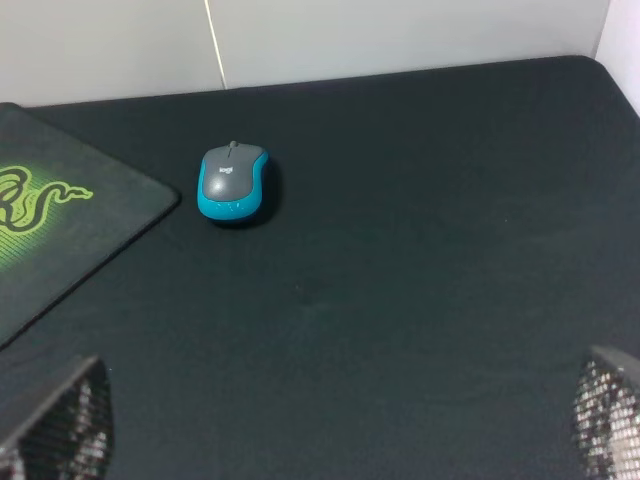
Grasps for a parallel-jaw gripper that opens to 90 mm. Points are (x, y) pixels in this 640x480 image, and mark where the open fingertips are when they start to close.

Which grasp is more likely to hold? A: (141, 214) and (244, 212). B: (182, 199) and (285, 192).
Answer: B

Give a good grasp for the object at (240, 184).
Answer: [[191, 189], [279, 187]]

